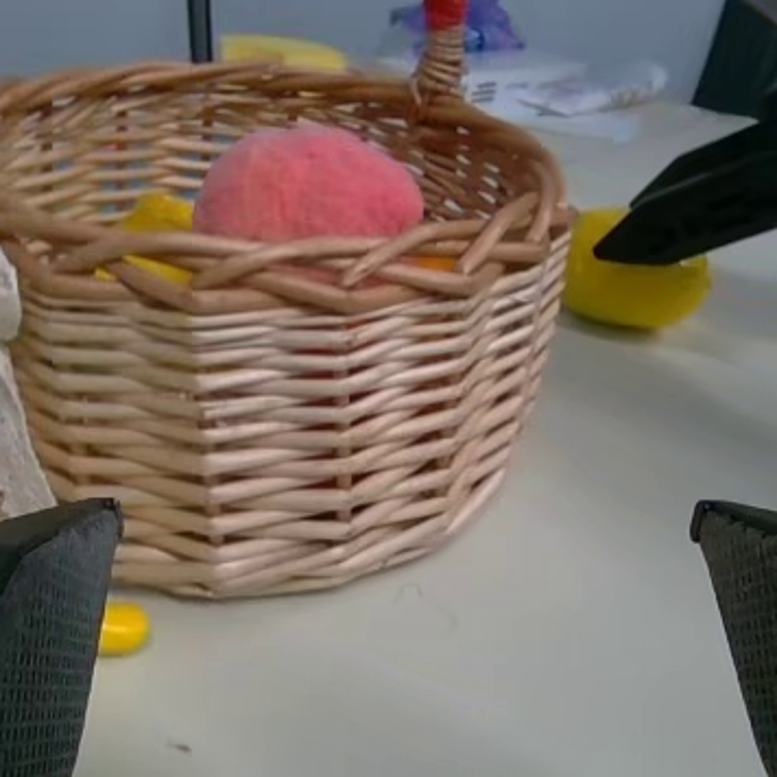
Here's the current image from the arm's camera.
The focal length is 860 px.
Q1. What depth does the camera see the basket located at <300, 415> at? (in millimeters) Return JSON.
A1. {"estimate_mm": 212}

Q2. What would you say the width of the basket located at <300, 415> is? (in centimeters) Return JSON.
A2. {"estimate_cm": 15.2}

